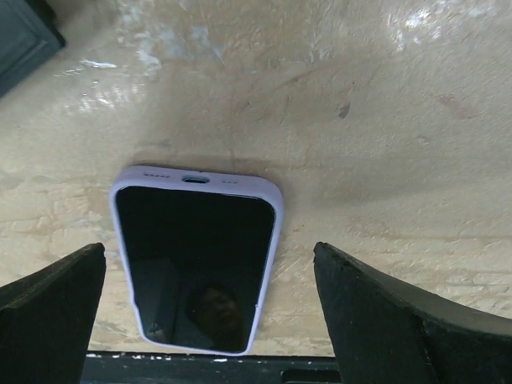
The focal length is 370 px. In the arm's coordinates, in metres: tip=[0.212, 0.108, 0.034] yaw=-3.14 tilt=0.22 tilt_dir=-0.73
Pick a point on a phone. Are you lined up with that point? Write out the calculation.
Phone: at (195, 256)
Spot straight below the gripper: (215, 231)
Error right in the picture ≈ -0.010 m
Error up in the picture ≈ -0.020 m
Picture right, in the arm's axes = (cos(yaw), sin(yaw)) = (cos(-3.14), sin(-3.14)) = (-1.000, -0.002)
Picture up, in the arm's axes = (-sin(yaw), cos(yaw)) = (0.002, -1.000)
Move = error right * picture right + error up * picture up = -0.010 * (-1.000, -0.002) + (-0.020) * (0.002, -1.000) = (0.010, 0.020) m
Goal = tip + move = (0.212, 0.108) + (0.010, 0.020) = (0.222, 0.128) m
Length of the move = sqrt(0.010^2 + 0.020^2) = 0.022 m
Lined up (within 0.02 m)? 0.022 >= 0.02, so no
